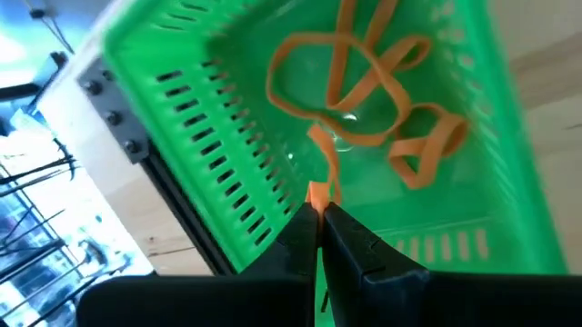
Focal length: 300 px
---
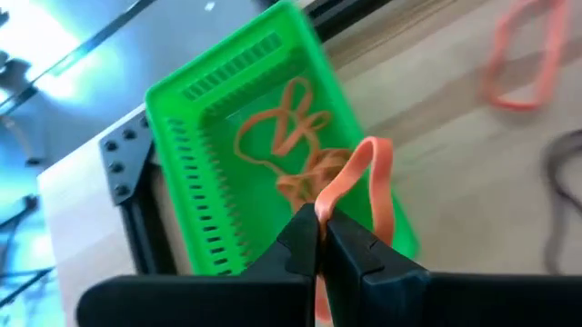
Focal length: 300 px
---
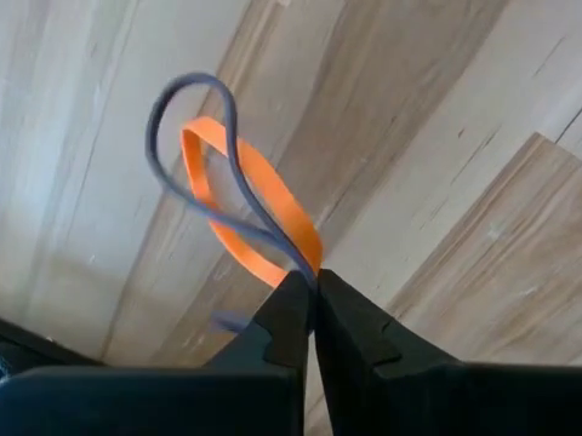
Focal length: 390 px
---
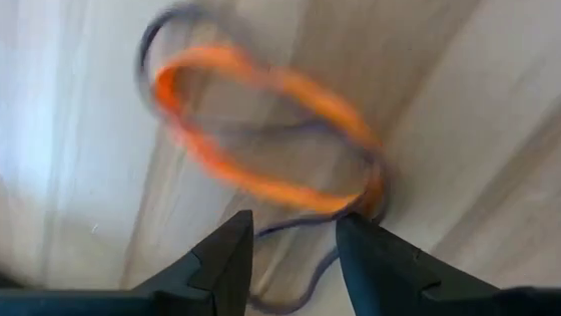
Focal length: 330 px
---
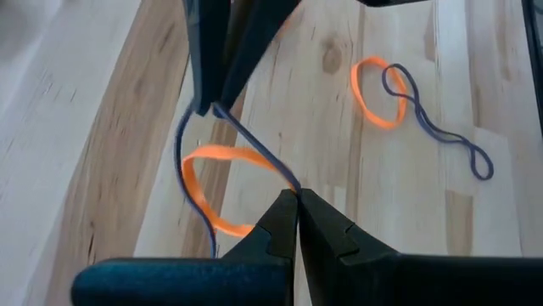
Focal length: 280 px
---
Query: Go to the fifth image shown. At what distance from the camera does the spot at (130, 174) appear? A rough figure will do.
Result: That's 166 mm.
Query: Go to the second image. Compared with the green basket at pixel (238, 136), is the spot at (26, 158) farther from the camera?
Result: yes
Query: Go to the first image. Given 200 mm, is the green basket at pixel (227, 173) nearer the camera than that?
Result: yes
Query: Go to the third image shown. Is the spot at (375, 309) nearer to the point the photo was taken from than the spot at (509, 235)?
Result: yes
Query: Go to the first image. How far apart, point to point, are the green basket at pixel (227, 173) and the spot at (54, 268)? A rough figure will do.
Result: That's roughly 3213 mm.
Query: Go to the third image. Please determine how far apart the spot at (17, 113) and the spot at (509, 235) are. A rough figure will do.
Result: It comes to 181 mm.
